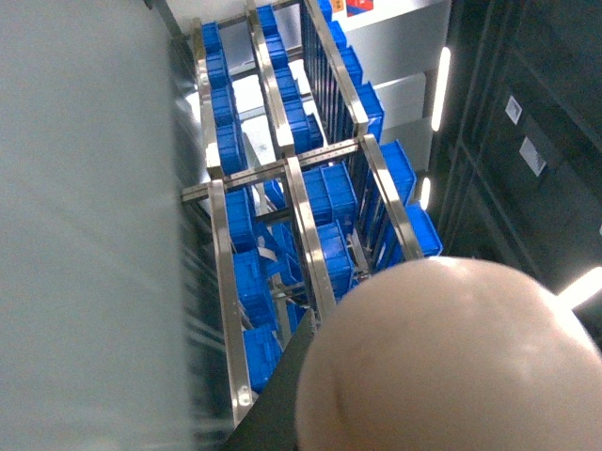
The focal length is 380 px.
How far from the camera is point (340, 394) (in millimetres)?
75

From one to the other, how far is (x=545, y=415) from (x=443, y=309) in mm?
24

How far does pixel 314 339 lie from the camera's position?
3.65 inches

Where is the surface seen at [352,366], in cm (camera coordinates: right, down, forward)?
(0.9, 2.7, 7.6)

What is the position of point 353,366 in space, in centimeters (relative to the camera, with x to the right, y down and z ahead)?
(0.9, 2.7, 7.6)

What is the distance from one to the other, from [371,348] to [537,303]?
1.39 inches

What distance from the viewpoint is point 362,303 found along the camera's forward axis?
0.276ft

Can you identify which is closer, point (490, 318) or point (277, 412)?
point (490, 318)

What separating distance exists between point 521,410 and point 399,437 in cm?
2.1

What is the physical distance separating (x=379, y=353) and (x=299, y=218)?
2.176 meters

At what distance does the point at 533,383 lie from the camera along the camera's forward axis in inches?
2.58

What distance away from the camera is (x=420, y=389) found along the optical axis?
0.067 m

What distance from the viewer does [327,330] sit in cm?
8.8

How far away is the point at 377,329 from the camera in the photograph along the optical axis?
7.7cm

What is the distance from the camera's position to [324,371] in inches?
3.18

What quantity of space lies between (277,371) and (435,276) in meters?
0.051

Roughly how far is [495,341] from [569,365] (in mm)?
13

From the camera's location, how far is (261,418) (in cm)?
9.3

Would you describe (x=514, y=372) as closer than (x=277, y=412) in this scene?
Yes

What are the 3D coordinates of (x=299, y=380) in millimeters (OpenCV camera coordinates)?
(-2, 36, 92)
